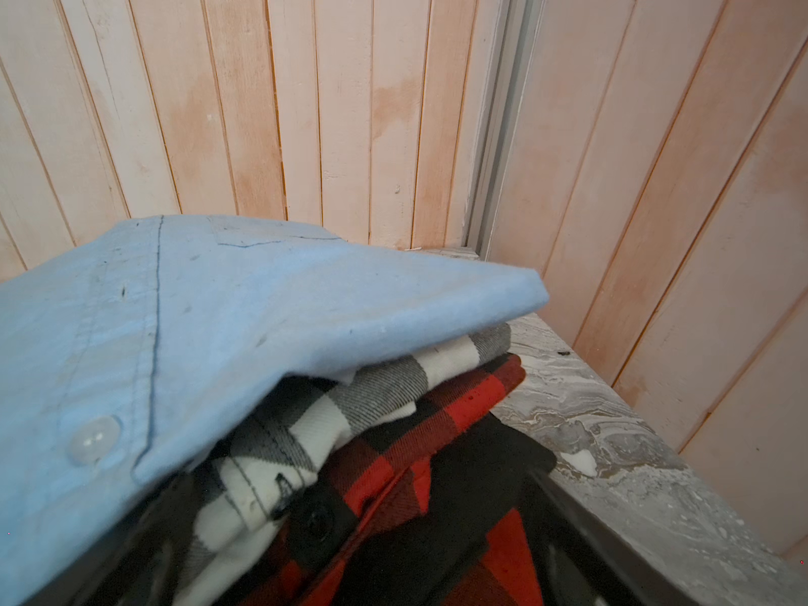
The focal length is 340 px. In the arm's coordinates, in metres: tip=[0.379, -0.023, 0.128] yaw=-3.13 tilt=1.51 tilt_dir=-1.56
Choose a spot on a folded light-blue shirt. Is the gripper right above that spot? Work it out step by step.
Folded light-blue shirt: pixel (156, 342)
Spot straight below the gripper: (364, 584)
Error right in the image ≈ -0.076 m
Error up in the image ≈ 0.043 m
Image right, in the arm's axes = (cos(yaw), sin(yaw)) = (cos(-3.13), sin(-3.13)) = (-1.000, -0.012)
Image up, in the arm's axes = (-sin(yaw), cos(yaw)) = (0.012, -1.000)
Move = error right × image right + error up × image up = -0.076 × (-1.000, -0.012) + 0.043 × (0.012, -1.000) = (0.077, -0.042) m
Goal = tip + move = (0.379, -0.023) + (0.077, -0.042) = (0.456, -0.065) m
Distance to move = √(0.077² + (-0.042)²) = 0.088 m
Lined up (within 0.02 m)? 0.088 ≥ 0.02, so no
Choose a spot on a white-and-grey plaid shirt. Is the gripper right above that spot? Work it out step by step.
White-and-grey plaid shirt: pixel (367, 398)
Spot straight below the gripper: (364, 584)
Error right in the image ≈ 0.001 m
Error up in the image ≈ 0.033 m
Image right, in the arm's axes = (cos(yaw), sin(yaw)) = (cos(-3.13), sin(-3.13)) = (-1.000, -0.012)
Image up, in the arm's axes = (-sin(yaw), cos(yaw)) = (0.012, -1.000)
Move = error right × image right + error up × image up = 0.001 × (-1.000, -0.012) + 0.033 × (0.012, -1.000) = (-0.001, -0.033) m
Goal = tip + move = (0.379, -0.023) + (-0.001, -0.033) = (0.378, -0.056) m
Distance to move = √((-0.001)² + (-0.033)²) = 0.033 m
Lined up (within 0.02 m)? 0.033 ≥ 0.02, so no
